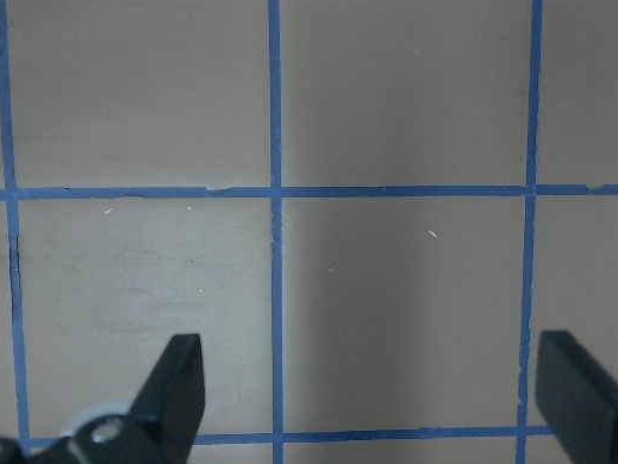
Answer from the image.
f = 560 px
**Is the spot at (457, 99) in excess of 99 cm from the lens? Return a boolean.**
false

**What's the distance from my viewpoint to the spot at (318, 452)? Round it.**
55 cm

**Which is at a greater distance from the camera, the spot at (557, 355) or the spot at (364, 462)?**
the spot at (364, 462)

